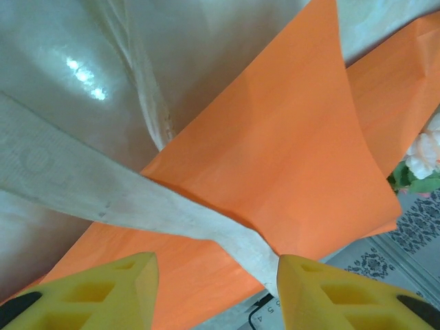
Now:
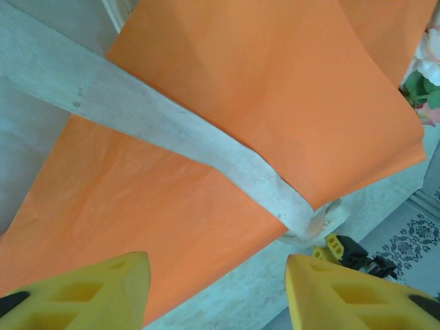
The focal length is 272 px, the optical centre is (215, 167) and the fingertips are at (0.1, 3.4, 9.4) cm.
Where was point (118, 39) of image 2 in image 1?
[156, 158]
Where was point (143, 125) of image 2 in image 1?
[160, 220]
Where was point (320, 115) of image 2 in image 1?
[318, 199]
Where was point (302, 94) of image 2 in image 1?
[307, 184]
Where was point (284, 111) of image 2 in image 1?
[289, 198]
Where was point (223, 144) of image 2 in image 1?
[228, 226]
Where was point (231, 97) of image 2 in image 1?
[244, 189]
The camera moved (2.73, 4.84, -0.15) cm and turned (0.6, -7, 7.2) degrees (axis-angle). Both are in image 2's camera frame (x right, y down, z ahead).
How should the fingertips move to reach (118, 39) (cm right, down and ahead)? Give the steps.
In image 1: (156, 158)
Lens distortion: small
Corrected for the turn = (156, 158) rotated by (-0.6, 7, -7.2) degrees = (190, 166)
Parallax in y = 166 - 39 = 127 px
Pixels from centre = 166 - 167 = -1 px
Depth = (focal length × move down - pixels from centre × move ahead) / parallax = (272 × 4.84 - (-1) × (-0.15)) / 127 = (1316.48 - 0.15) / 127 = 1316.33 / 127 = 10.4 cm
Right of the camera = (x - centre x) × depth / focal length = (118 - 215) × 10.4 / 272 = -3.7 cm
Down from the camera = (y - centre y) × depth / focal length = (39 - 167) × 10.4 / 272 = -4.9 cm
Offset = (right, down, depth) - fingertips = (-3.7, -4.9, 10.4) - (0.1, 3.4, 9.4) = (-3.8, -8.3, 1.0) cm
Would the fingertips close on that exact spot? no
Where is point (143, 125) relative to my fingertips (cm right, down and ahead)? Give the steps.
In image 1: (160, 220)
Lens distortion: small
Corrected for the turn = (160, 220) rotated by (-0.6, 7, -7.2) degrees = (201, 226)
Parallax in y = 226 - 125 = 101 px
Pixels from centre = 226 - 167 = 59 px
Depth = (focal length × move down - pixels from centre × move ahead) / parallax = (272 × 4.84 - 59 × (-0.15)) / 101 = (1316.48 - (-8.85)) / 101 = 1325.33 / 101 = 13.1 cm
Right of the camera = (x - centre x) × depth / focal length = (143 - 215) × 13.1 / 272 = -3.5 cm
Down from the camera = (y - centre y) × depth / focal length = (125 - 167) × 13.1 / 272 = -2.0 cm
Offset = (right, down, depth) - fingertips = (-3.5, -2.0, 13.1) - (0.1, 3.4, 9.4) = (-3.6, -5.4, 3.7) cm
Would the fingertips close on that exact spot? no
